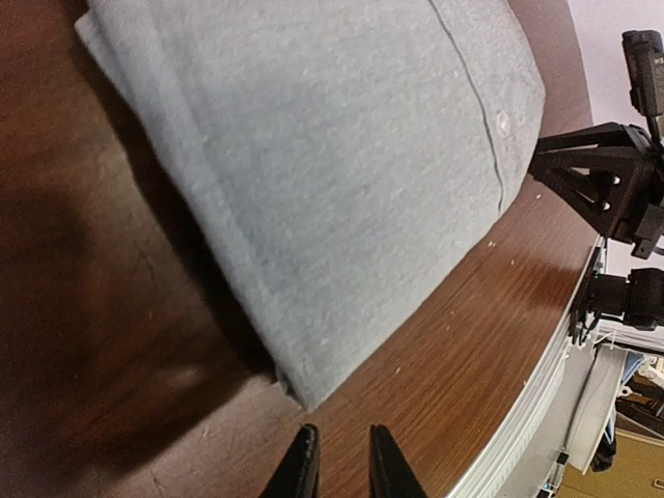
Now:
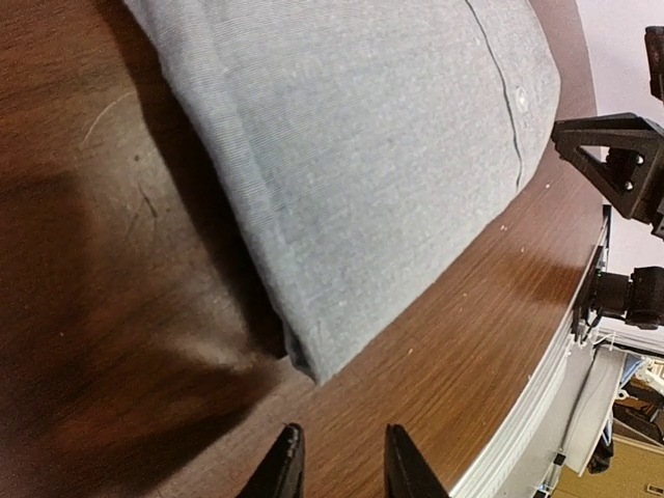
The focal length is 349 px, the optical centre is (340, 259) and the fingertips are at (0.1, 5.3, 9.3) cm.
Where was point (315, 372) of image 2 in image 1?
[302, 402]
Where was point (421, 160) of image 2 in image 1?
[397, 202]
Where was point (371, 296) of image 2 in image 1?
[352, 333]
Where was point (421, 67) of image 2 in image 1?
[397, 108]
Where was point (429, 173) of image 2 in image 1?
[405, 214]
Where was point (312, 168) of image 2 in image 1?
[291, 224]
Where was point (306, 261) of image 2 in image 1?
[289, 308]
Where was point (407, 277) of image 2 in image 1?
[386, 312]
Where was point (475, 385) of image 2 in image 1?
[467, 395]
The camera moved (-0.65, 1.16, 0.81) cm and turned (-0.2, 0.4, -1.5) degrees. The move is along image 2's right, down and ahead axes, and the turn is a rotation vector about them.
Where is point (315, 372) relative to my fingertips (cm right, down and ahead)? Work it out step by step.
In image 1: (302, 402)
Lens distortion: too large to triangulate
Estimated depth ~ 8.9 cm
Right of the camera = (x - centre x) * depth / focal length = (315 - 340) * 8.9 / 349 = -0.6 cm
Down from the camera = (y - centre y) * depth / focal length = (372 - 259) * 8.9 / 349 = 2.9 cm
From the fingertips = (right, down, depth) - fingertips = (-0.6, 2.9, 8.9) - (0.1, 5.3, 9.3) = (-0.7, -2.4, -0.4) cm
Between the fingers? no
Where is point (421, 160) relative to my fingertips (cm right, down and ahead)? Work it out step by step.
In image 1: (397, 202)
Lens distortion: too large to triangulate
Estimated depth ~ 10.0 cm
Right of the camera ~ 2.4 cm
Down from the camera ~ -3.0 cm
From the fingertips = (right, down, depth) - fingertips = (2.4, -3.0, 10.0) - (0.1, 5.3, 9.3) = (2.3, -8.3, 0.7) cm
Between the fingers? no
